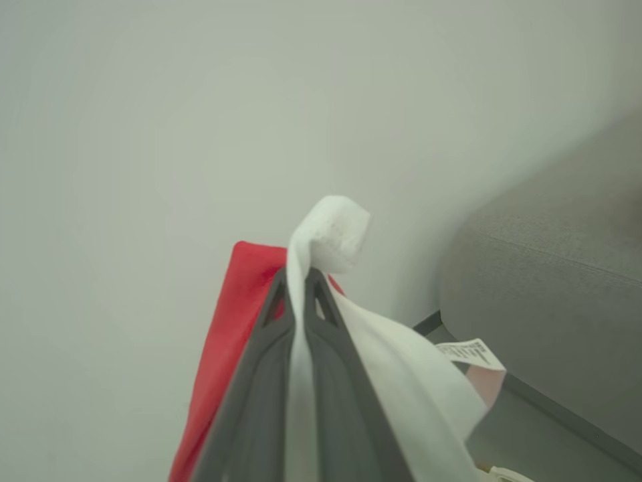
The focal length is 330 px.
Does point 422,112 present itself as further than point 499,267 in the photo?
Yes

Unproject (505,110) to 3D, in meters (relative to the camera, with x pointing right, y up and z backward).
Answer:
(0.408, 0.288, -0.737)

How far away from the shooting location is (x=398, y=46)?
53.7cm

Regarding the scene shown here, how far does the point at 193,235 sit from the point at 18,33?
280mm

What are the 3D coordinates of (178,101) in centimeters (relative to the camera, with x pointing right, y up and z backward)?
(-17.4, 17.1, -39.2)

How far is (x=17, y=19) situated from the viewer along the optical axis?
288 mm

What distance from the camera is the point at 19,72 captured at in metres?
0.301

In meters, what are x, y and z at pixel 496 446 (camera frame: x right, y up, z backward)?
(0.321, -0.374, -0.572)

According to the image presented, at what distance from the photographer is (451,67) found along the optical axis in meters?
0.612

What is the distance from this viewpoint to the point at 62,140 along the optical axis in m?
0.340

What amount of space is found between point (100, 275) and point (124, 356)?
0.444 feet

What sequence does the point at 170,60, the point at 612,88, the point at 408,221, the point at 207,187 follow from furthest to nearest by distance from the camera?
the point at 612,88 → the point at 408,221 → the point at 207,187 → the point at 170,60

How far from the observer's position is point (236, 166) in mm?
459

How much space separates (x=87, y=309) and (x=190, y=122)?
0.282m

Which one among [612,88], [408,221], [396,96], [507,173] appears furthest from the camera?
[612,88]

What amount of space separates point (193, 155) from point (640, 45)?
4.513 ft

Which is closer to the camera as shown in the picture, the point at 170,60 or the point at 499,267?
the point at 170,60

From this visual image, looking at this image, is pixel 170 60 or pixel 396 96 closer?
pixel 170 60

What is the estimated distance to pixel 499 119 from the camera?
2.425 ft

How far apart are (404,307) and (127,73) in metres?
0.699

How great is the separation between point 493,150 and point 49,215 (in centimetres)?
83.8

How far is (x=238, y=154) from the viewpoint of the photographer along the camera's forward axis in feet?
1.496

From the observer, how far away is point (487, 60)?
65.7cm
